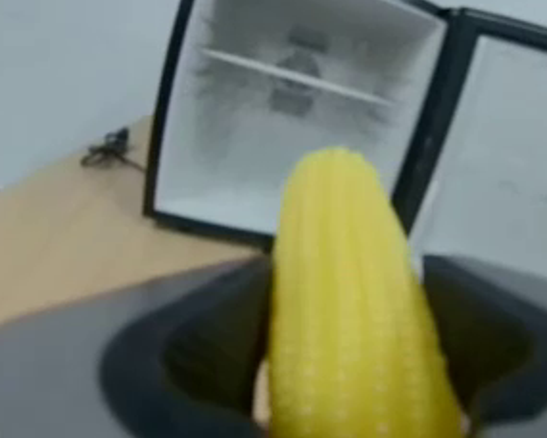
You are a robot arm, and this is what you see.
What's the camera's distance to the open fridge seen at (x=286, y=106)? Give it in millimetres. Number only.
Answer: 590
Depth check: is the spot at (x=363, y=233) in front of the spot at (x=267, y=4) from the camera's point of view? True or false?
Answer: True
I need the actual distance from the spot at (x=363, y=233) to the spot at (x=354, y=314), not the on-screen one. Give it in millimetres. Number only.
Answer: 30
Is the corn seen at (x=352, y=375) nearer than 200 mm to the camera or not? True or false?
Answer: True
